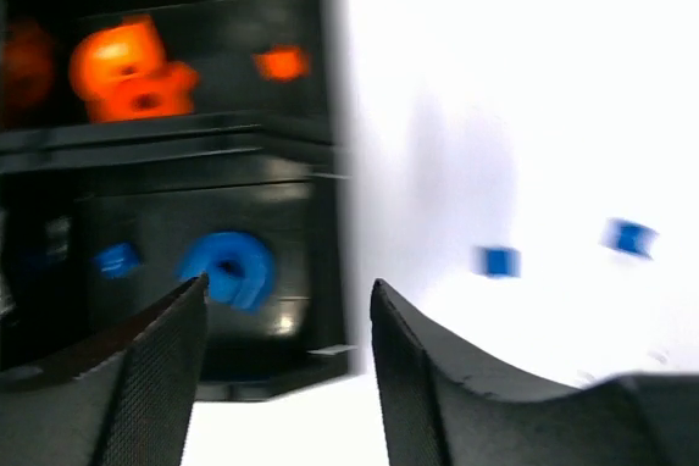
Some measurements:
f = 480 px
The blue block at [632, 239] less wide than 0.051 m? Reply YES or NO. YES.
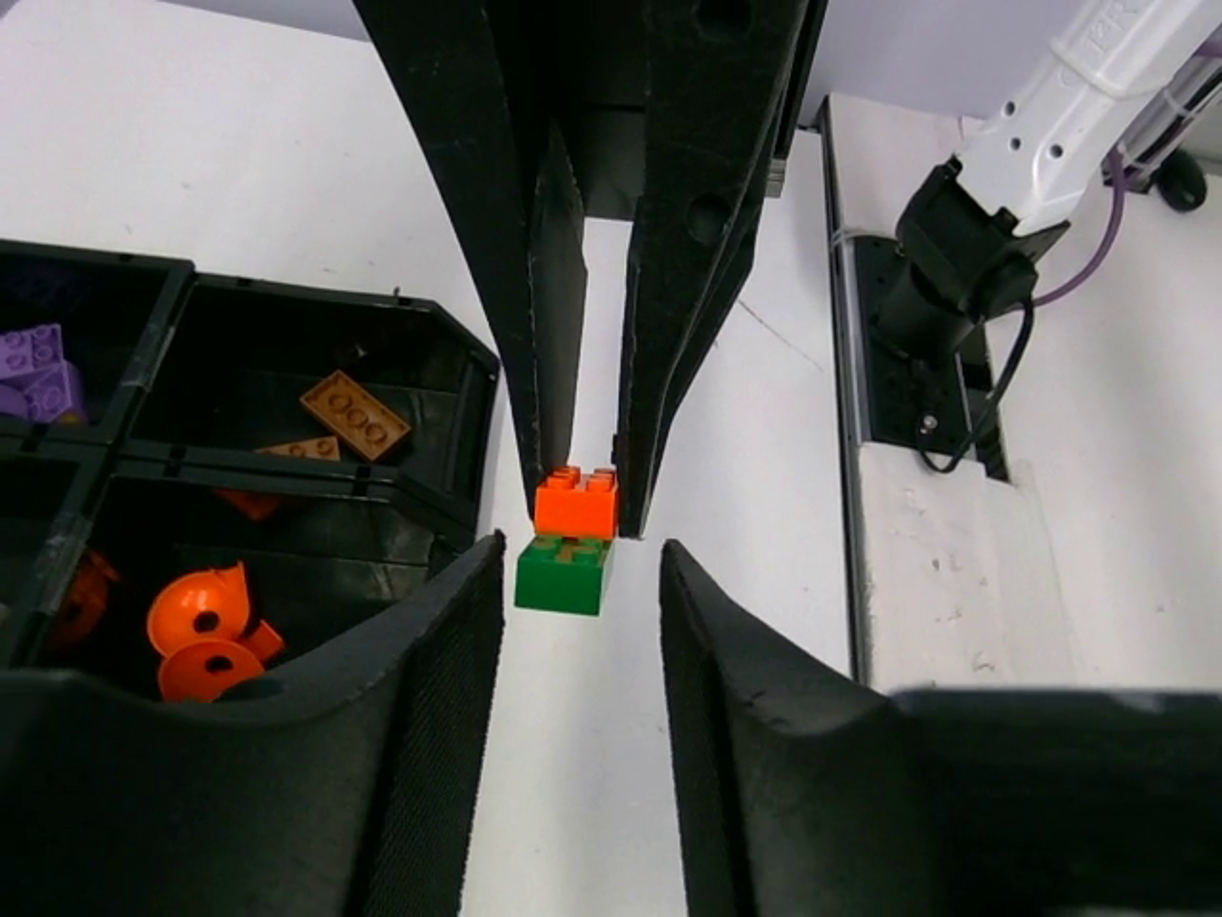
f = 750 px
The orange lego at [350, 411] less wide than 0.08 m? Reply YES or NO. YES.
